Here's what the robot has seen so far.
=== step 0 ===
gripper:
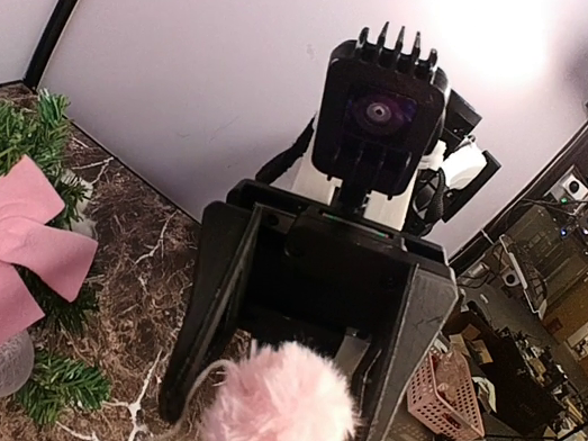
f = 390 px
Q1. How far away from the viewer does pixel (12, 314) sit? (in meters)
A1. 0.152

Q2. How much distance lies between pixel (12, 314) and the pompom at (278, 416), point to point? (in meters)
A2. 0.156

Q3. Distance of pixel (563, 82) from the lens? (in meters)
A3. 0.604

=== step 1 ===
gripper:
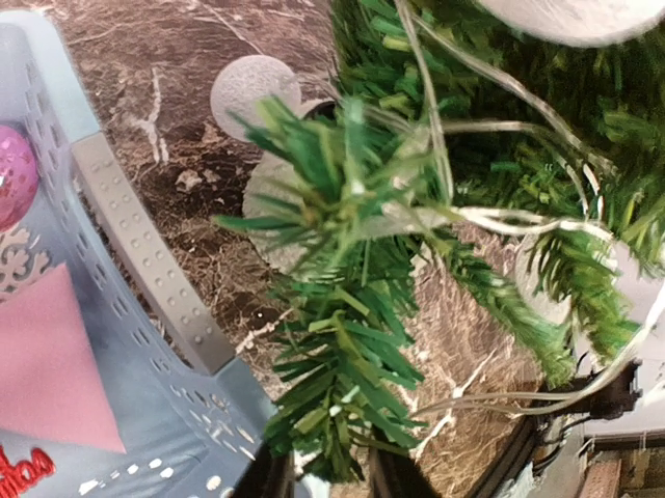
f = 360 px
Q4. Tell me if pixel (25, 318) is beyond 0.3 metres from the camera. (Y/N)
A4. N

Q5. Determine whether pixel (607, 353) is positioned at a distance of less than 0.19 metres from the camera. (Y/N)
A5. Y

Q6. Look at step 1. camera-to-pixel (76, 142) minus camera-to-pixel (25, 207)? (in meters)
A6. -0.028

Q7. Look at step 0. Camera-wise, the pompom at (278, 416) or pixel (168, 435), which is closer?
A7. pompom at (278, 416)

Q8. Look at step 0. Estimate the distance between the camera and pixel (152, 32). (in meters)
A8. 0.676

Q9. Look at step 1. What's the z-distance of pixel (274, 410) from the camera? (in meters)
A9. 0.102

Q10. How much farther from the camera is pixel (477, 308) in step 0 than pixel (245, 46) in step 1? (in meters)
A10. 3.408

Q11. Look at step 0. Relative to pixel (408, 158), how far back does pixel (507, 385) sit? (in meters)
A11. 2.746

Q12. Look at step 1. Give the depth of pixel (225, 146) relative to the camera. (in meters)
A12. 0.213

